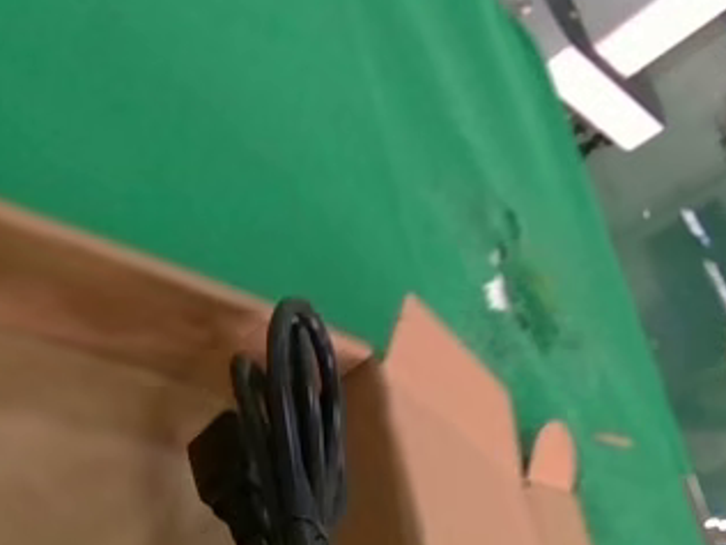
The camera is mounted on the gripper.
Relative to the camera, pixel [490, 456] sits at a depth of 17.1 in.
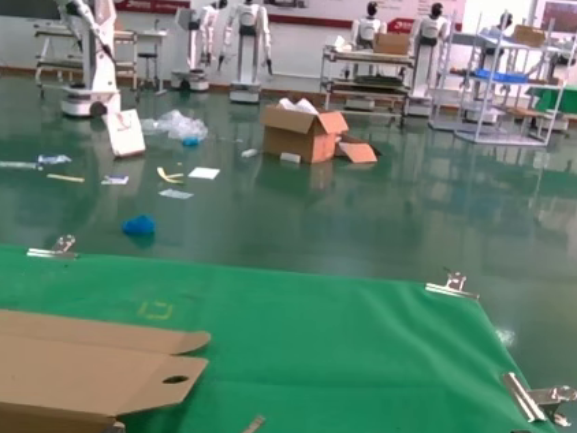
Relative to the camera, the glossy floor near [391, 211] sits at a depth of 139.3 in.
